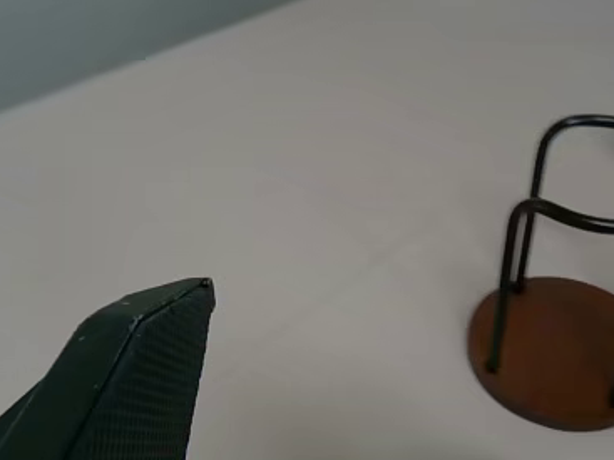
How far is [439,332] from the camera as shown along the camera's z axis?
374 millimetres

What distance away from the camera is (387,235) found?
446 millimetres

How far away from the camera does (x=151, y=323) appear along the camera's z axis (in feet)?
0.263

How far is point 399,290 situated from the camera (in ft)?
1.327

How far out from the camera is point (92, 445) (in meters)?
0.064

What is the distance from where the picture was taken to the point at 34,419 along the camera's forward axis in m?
0.065

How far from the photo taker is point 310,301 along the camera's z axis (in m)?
0.405

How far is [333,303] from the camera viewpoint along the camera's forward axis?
1.318 ft

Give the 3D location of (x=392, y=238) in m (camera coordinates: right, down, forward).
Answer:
(0.058, 0.006, 0.442)

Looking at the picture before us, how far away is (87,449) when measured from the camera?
63 millimetres
